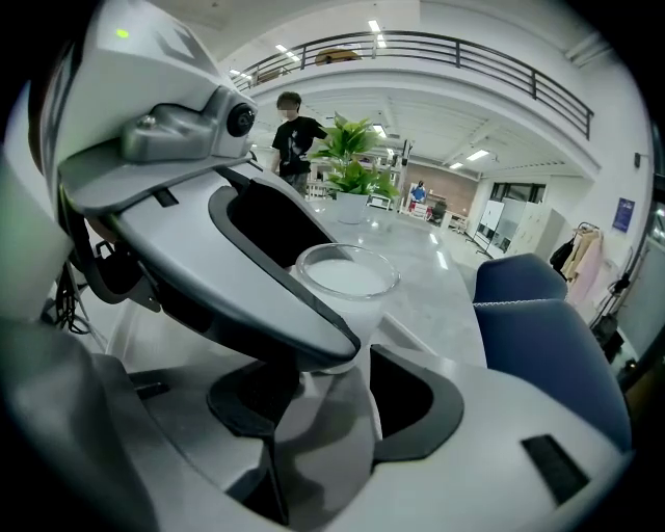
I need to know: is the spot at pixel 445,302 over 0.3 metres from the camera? nope
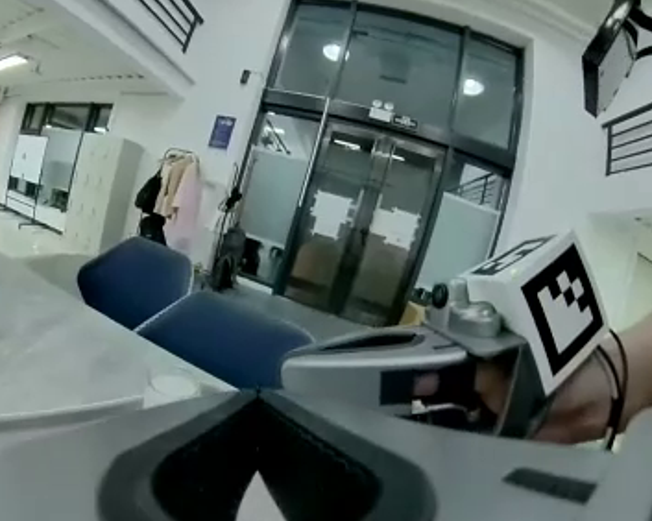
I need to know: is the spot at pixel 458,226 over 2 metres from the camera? yep
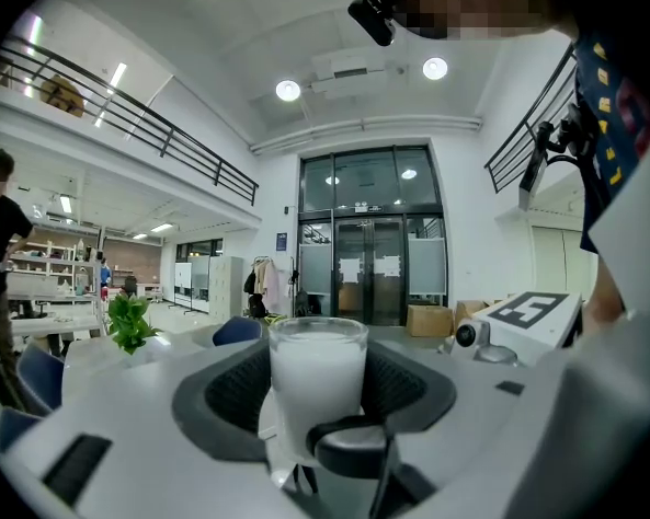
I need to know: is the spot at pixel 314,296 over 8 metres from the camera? nope
